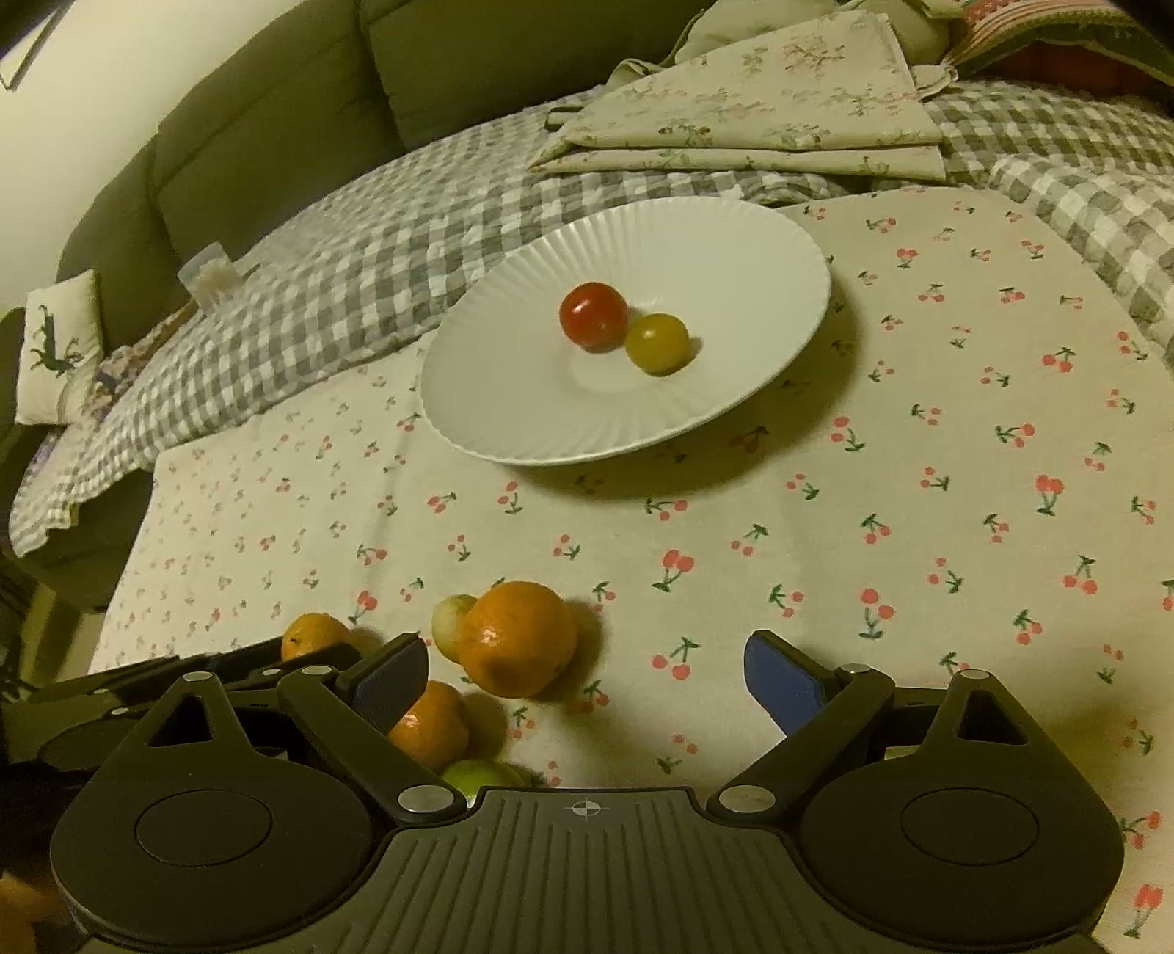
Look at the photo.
Query: How much is the width of the red tomato at (593,316)? Use a full sentence.
Result: The red tomato at (593,316) measures 0.035 m across.
Query: More than 0.05 m wide: is that true of the yellow-green tomato at (658,339)?
Result: No
